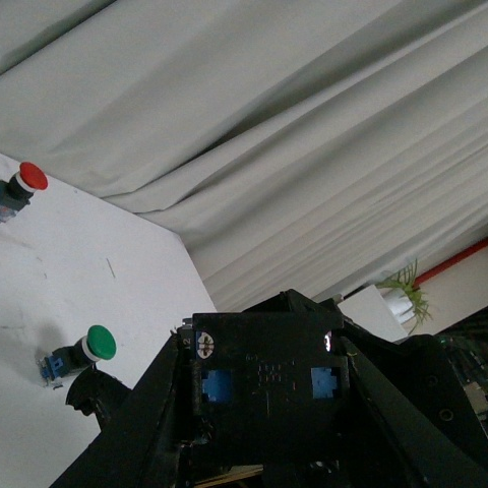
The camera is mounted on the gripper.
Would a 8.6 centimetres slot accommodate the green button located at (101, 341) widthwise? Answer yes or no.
Yes.
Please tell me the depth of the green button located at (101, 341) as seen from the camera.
41.7 centimetres.
